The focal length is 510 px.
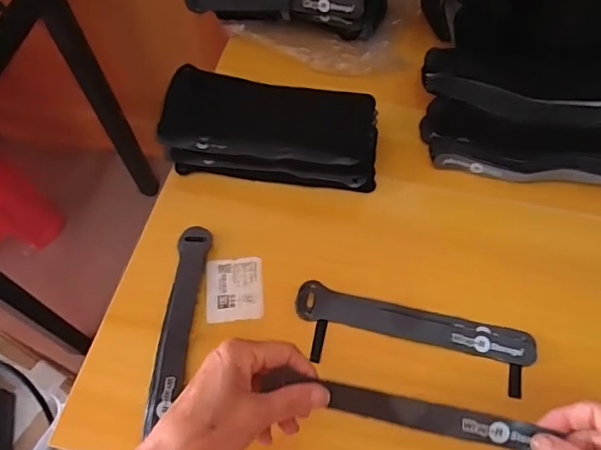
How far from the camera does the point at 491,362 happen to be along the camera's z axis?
1.358 feet

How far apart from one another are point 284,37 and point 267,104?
0.404 ft

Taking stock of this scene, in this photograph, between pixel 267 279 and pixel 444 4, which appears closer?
pixel 267 279

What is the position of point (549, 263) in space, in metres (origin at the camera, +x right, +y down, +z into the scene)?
(0.248, 0.039, 0.503)

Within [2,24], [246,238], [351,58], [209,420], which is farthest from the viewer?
[2,24]

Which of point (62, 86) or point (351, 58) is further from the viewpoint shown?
point (62, 86)

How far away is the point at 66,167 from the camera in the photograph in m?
1.08

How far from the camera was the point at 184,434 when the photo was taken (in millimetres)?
293

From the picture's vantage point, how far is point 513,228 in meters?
0.52

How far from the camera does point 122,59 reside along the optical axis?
2.709 feet

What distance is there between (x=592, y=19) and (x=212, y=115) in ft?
1.18

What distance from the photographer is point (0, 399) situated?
603 mm

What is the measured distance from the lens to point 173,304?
434 millimetres

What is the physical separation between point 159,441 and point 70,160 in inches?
36.56

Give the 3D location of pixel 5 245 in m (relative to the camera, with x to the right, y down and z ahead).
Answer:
(-0.560, 0.039, 0.995)

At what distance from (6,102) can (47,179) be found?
6.61 inches

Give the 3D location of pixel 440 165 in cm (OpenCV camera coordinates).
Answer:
(13.9, -5.9, 50.3)

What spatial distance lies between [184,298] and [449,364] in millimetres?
228

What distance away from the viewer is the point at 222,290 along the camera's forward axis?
0.45 metres

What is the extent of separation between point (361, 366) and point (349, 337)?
2.5 cm

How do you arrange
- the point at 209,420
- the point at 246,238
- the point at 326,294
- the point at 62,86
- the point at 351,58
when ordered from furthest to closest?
the point at 62,86 → the point at 351,58 → the point at 246,238 → the point at 326,294 → the point at 209,420

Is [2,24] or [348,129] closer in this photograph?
[348,129]

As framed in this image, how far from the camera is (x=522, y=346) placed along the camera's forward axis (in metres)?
0.42
